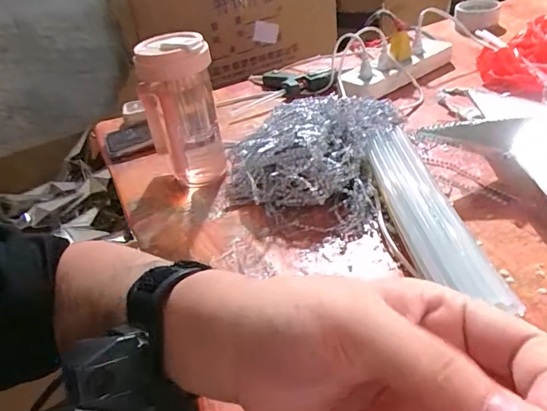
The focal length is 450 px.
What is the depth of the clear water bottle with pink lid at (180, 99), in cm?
56.8
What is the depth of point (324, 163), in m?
0.51
